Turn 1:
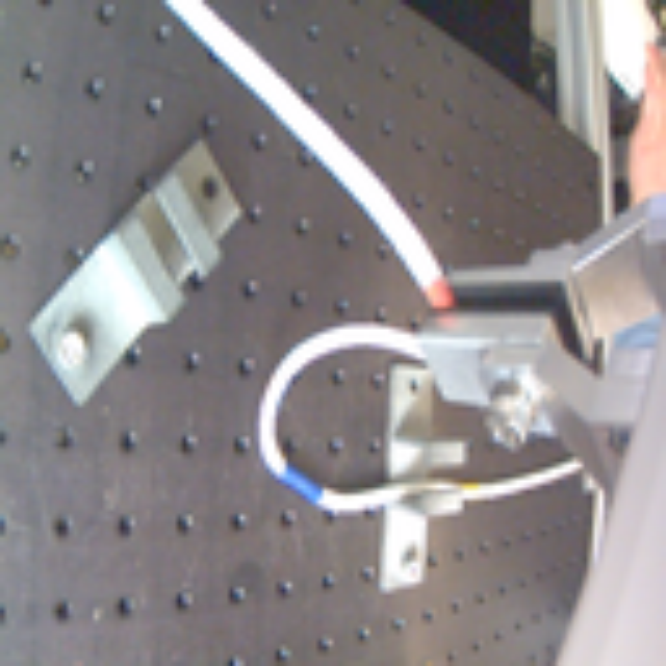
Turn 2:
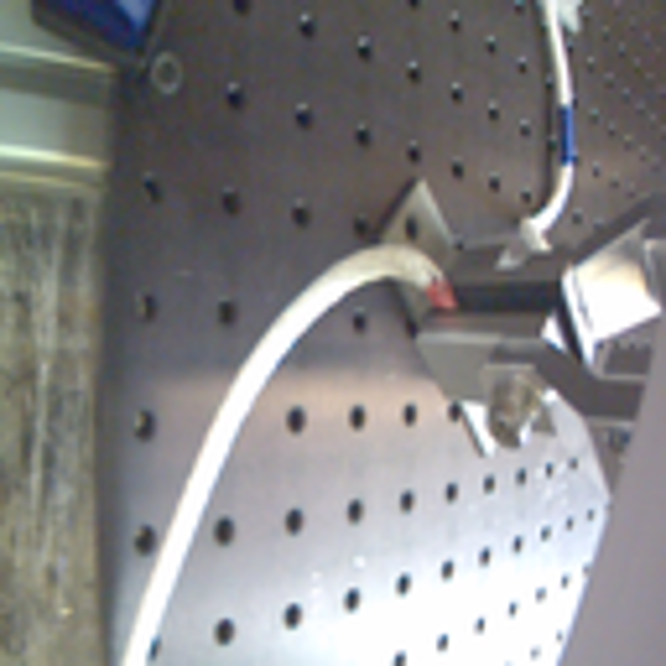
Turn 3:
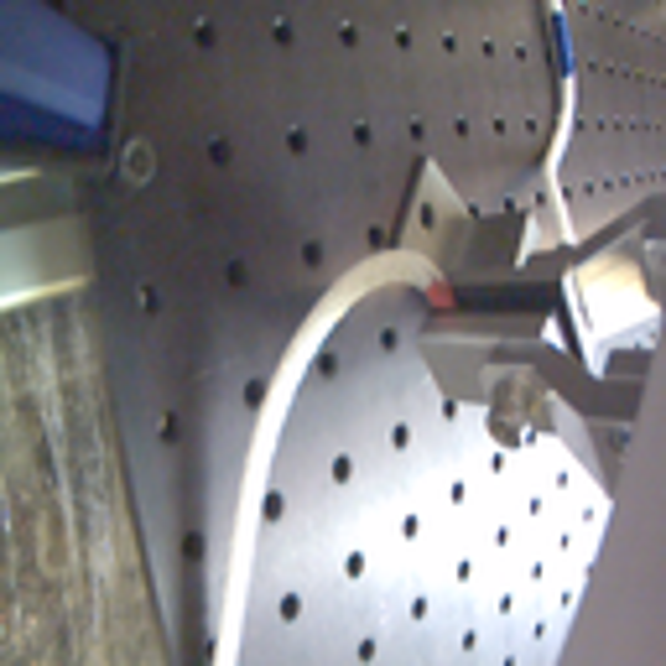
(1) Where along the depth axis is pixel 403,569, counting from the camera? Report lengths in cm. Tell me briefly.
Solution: Roughly 17.8 cm.
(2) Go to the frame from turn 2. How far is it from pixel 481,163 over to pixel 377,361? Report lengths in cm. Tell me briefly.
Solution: Straight line: 8.6 cm.
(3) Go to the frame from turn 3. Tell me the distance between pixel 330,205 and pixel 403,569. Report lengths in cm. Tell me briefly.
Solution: Around 9.4 cm, point to point.
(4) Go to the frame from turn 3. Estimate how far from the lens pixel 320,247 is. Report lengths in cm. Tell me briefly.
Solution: It's about 15.9 cm away.
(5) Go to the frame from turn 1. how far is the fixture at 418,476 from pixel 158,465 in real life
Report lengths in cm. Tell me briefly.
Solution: Around 14.2 cm, point to point.
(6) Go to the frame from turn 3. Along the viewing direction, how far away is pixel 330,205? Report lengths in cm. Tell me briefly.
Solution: Estimated at 16.1 cm.
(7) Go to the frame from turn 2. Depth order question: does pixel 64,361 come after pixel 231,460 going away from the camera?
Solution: yes
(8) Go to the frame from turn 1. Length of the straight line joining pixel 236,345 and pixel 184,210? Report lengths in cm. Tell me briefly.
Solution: Around 5.7 cm.
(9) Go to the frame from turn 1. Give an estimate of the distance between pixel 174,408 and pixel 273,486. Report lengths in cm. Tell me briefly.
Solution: 5.4 cm or so.
